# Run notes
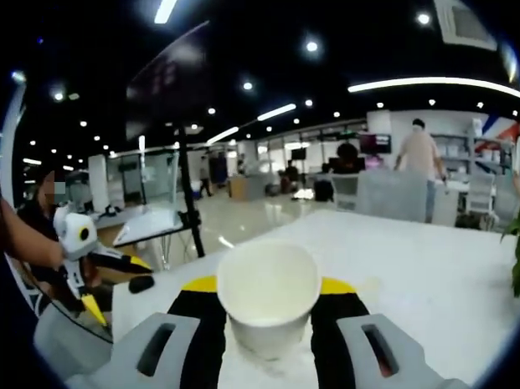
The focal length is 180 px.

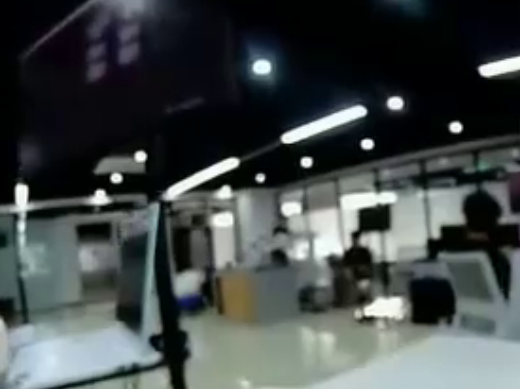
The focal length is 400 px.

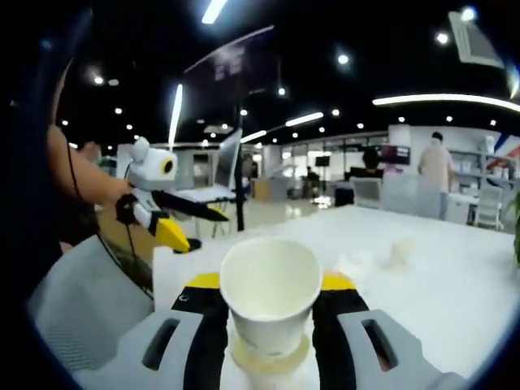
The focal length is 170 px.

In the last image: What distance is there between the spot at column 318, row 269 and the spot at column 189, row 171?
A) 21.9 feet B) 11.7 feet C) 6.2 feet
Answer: A
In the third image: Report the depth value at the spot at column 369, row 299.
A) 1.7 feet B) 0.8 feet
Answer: B
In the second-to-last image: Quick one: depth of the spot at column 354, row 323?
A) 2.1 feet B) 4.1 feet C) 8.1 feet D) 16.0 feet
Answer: D
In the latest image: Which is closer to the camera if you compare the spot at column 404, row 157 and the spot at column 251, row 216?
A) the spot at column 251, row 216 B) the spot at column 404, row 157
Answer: B
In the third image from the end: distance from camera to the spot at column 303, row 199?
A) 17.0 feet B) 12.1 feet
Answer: A
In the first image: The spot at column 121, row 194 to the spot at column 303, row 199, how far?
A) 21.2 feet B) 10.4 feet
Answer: A
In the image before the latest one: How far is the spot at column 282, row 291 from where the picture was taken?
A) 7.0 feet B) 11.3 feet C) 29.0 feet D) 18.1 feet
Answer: D
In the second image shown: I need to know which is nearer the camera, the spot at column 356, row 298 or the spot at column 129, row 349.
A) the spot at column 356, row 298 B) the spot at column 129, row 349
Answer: B
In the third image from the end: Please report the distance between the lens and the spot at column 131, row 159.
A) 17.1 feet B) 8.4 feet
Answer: A
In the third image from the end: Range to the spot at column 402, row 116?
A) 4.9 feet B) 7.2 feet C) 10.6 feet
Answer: C
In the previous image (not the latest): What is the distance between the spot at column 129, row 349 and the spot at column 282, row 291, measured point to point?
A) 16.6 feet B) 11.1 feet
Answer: A
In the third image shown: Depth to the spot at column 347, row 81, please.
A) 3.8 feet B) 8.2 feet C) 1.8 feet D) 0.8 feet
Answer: B
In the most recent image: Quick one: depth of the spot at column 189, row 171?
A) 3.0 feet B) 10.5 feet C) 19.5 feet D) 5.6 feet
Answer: C
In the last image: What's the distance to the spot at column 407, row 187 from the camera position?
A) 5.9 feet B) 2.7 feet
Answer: B
